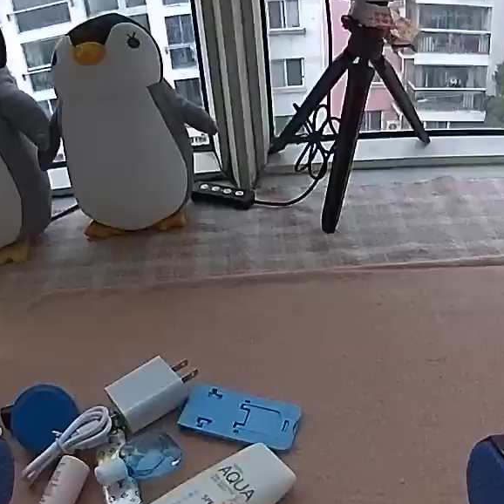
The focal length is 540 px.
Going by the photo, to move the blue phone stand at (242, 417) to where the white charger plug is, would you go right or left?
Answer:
left
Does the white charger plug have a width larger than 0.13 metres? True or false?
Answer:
false
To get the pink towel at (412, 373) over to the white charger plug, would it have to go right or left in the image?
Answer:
left
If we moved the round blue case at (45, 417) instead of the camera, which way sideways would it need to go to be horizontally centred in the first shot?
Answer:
right
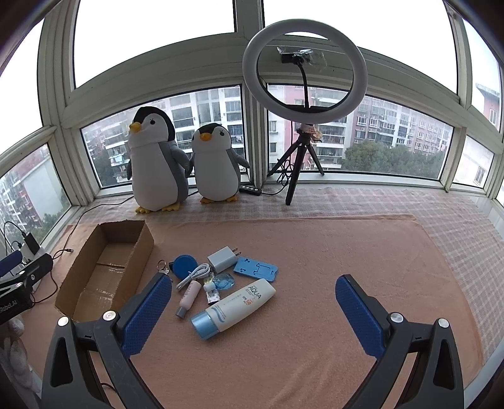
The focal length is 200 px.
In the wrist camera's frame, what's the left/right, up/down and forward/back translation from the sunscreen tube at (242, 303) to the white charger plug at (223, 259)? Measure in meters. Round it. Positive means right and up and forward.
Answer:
-0.04, +0.05, +0.07
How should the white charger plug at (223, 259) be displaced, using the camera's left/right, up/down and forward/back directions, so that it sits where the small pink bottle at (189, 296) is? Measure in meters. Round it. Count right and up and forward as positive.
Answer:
-0.05, -0.06, -0.06
